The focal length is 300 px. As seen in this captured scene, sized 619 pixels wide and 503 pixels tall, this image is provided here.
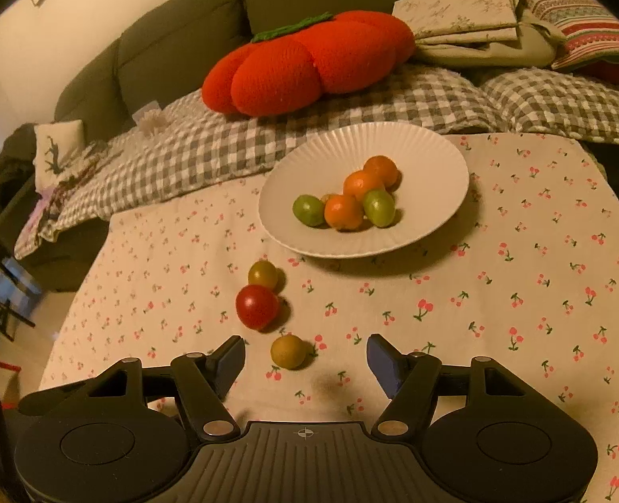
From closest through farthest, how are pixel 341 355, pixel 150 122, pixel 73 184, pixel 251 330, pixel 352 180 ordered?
pixel 341 355, pixel 251 330, pixel 352 180, pixel 150 122, pixel 73 184

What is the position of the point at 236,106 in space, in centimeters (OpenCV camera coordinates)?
(-10.1, -20.6, 37.7)

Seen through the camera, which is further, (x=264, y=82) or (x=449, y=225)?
(x=264, y=82)

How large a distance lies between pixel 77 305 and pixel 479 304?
0.556m

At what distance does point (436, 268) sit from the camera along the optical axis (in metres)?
0.233

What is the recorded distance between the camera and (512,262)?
0.687 ft

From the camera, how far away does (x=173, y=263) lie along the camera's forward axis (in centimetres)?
35.7

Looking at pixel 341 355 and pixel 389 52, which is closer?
pixel 341 355

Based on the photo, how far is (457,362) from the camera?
178 millimetres

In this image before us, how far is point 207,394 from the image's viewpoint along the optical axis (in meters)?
0.069

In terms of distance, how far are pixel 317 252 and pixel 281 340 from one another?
7.5 centimetres

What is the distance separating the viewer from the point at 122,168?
1.702ft

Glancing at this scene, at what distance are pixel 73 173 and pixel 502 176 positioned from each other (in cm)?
115.4

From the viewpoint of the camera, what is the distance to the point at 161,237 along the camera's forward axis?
16.15 inches

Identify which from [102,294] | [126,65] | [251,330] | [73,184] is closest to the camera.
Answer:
[251,330]

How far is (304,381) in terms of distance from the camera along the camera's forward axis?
208 millimetres

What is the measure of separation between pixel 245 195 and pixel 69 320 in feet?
1.204

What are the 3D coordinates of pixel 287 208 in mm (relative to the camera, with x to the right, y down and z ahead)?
(-22, -44, 304)

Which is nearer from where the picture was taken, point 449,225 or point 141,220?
point 449,225

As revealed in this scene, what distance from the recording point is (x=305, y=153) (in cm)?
35.0

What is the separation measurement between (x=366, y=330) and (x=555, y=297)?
162 millimetres

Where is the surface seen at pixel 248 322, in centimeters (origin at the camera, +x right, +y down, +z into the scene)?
(-5.1, 5.9, 24.0)

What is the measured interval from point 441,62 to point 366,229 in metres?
0.401
